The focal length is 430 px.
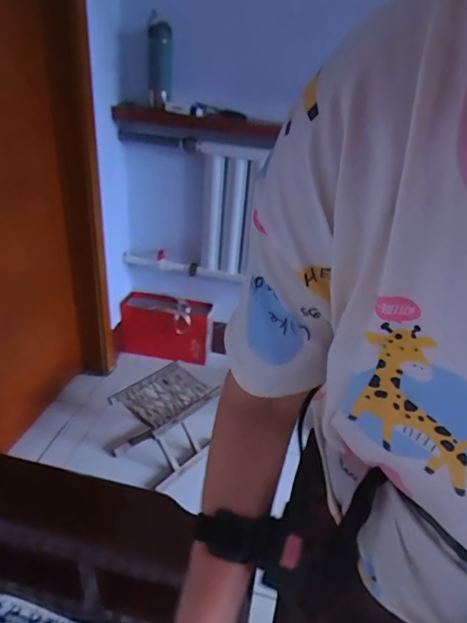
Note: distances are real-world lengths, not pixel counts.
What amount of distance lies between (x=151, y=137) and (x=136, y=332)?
80.5 cm

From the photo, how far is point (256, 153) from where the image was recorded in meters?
1.550

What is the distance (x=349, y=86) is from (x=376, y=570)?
43.4 cm

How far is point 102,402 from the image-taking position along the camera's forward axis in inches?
65.74

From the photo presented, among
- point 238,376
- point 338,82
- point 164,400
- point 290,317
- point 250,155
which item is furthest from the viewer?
point 250,155

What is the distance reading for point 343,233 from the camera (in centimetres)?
22.7

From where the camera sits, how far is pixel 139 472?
138.8 cm

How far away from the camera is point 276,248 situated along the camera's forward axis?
258 mm

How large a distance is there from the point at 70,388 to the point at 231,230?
2.874 ft

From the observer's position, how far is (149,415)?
131.0 cm

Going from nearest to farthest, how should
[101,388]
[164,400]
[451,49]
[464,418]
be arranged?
1. [451,49]
2. [464,418]
3. [164,400]
4. [101,388]

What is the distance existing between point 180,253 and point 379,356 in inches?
61.70

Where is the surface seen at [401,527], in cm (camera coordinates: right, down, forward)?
(15.2, 19.6, 39.4)

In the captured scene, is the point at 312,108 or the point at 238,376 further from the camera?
the point at 238,376

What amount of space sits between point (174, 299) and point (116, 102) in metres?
0.804

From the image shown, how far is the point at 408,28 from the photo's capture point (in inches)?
7.36

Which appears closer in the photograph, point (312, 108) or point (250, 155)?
point (312, 108)

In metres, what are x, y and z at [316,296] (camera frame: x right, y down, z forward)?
(0.051, -0.009, 0.266)

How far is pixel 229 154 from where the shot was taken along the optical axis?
1552 mm

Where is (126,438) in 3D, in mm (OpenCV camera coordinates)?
(-376, 447, 1528)

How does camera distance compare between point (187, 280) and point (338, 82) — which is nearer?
point (338, 82)

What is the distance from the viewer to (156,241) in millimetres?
1784

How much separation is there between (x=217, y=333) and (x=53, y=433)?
0.802 m
